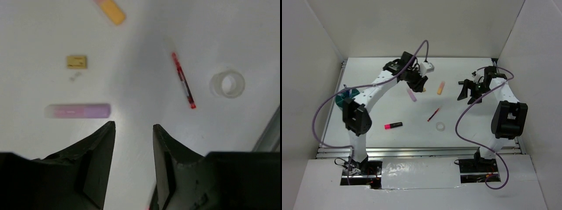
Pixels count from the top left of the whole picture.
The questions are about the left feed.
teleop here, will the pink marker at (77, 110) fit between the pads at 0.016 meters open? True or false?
false
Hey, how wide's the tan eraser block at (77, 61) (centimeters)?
roughly 2.3 centimeters
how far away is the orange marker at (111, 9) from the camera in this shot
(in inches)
Maybe 11.5 inches.
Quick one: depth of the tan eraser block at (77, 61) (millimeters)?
The camera is 305 millimeters from the tan eraser block at (77, 61).
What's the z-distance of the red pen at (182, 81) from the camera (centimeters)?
Its depth is about 32.5 centimeters.
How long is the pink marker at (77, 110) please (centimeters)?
Roughly 12.5 centimeters.
